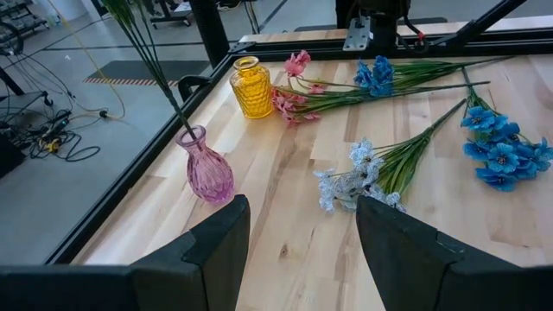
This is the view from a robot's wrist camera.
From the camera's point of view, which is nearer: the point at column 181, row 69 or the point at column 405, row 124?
The point at column 405, row 124, by the look of it.
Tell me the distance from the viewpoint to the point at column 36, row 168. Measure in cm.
The camera is 206.5 centimeters from the point at column 36, row 168.
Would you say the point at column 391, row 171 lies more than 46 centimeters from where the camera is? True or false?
false
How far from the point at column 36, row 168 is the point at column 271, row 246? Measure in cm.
Roughly 249.9 centimeters in a straight line.
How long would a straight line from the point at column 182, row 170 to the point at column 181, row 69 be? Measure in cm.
Roughly 279.8 centimeters.
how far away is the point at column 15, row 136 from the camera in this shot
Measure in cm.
About 244.0 centimeters.
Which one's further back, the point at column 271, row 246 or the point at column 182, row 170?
The point at column 182, row 170, by depth.
